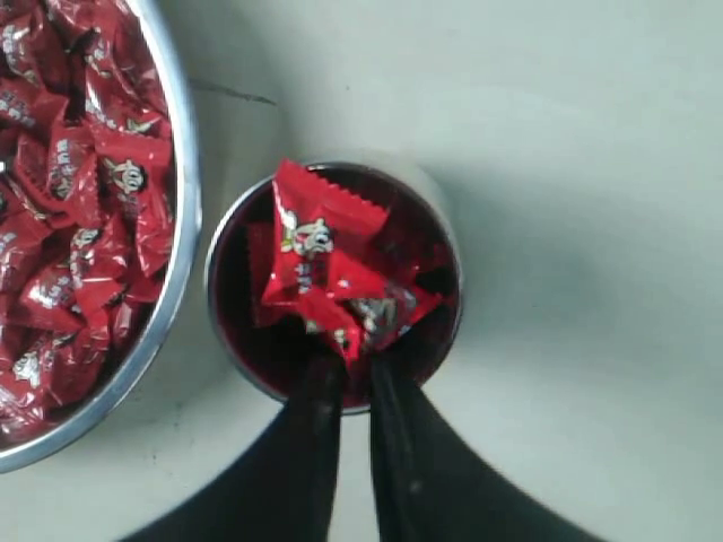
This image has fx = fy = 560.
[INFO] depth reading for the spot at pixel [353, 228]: 0.124 m.
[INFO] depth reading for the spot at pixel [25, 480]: 0.253 m.
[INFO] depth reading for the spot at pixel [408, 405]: 0.093 m.
